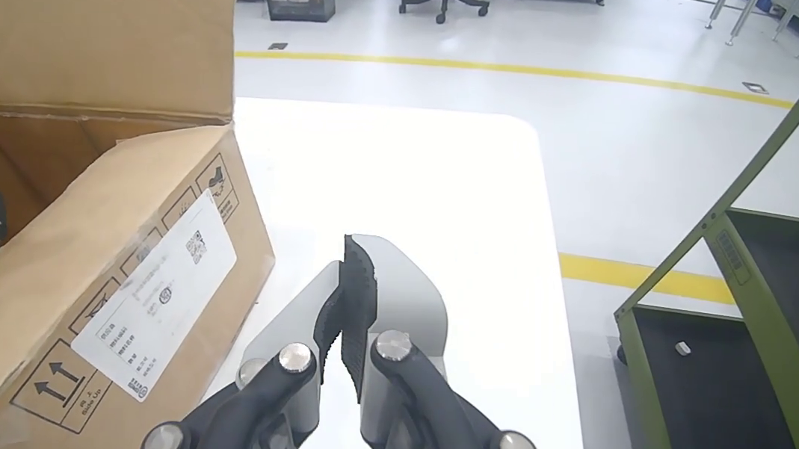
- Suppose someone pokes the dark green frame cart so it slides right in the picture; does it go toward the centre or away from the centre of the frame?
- away from the centre
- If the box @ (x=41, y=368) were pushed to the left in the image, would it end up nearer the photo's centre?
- no
